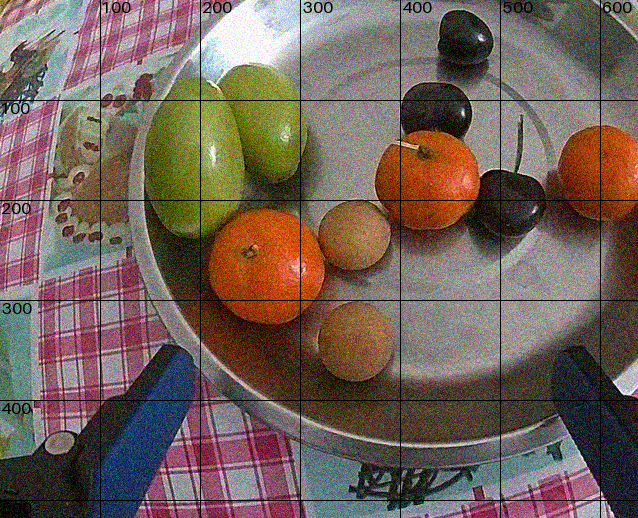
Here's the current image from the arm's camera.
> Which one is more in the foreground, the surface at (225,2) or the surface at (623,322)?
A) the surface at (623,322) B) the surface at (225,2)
A
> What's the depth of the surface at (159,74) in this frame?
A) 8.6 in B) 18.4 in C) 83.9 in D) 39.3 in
A
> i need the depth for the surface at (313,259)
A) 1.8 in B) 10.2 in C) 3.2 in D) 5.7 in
D
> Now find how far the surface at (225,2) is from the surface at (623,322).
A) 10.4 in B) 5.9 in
A
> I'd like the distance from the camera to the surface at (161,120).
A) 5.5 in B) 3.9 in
A
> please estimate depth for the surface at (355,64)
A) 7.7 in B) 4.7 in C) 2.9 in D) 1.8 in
A
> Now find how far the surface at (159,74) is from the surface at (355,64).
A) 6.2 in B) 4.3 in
B
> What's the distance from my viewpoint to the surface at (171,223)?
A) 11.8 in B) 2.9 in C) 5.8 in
C
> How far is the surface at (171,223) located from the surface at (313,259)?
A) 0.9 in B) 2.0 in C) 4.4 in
B
